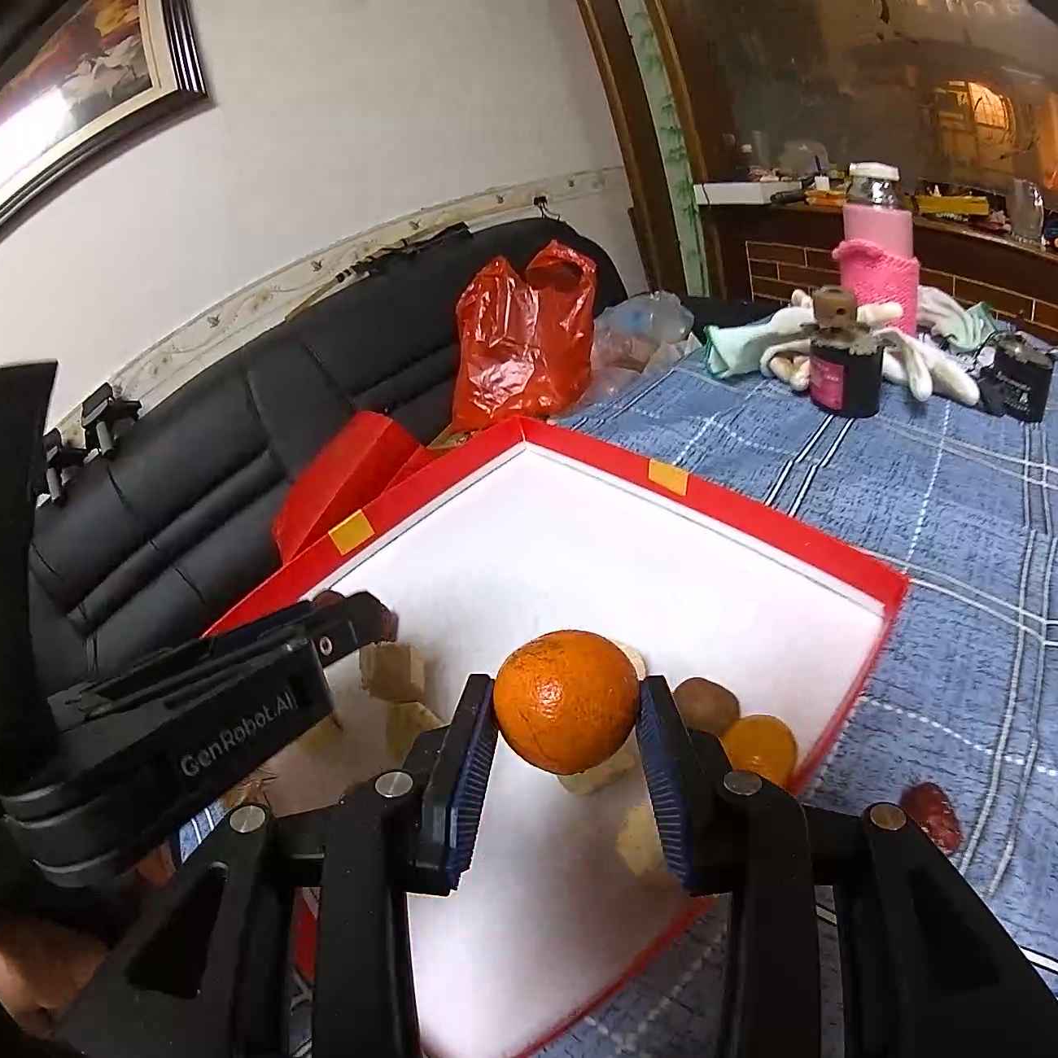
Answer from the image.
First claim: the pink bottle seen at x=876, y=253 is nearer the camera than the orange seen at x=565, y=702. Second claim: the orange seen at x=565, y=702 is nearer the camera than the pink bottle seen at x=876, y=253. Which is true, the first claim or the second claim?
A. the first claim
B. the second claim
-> B
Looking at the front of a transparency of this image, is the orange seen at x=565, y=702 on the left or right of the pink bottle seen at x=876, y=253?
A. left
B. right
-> A
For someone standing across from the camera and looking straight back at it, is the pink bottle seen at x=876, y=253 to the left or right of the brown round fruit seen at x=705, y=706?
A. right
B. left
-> B
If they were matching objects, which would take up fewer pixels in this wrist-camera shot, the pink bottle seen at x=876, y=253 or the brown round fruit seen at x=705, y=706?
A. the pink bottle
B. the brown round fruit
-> A
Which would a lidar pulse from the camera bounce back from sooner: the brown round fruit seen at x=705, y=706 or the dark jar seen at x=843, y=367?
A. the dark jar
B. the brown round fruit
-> B
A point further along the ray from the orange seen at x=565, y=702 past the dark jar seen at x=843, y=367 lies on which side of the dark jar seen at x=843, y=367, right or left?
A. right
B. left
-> A
